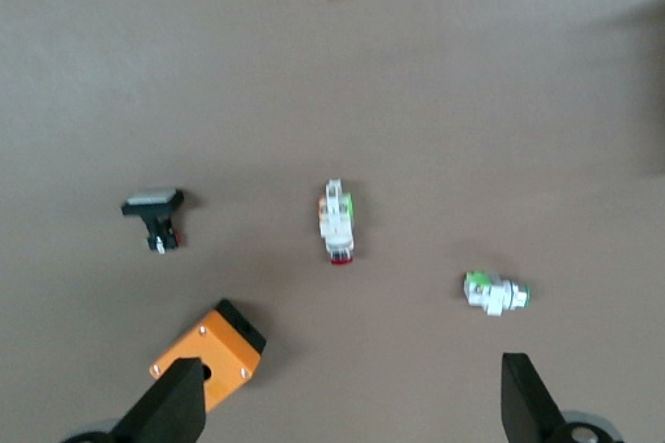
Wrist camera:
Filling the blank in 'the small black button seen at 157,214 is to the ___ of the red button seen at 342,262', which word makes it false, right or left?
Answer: right
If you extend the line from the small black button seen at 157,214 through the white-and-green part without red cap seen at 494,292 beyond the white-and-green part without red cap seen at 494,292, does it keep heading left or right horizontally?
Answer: right
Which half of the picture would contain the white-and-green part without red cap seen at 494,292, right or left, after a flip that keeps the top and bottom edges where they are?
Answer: left
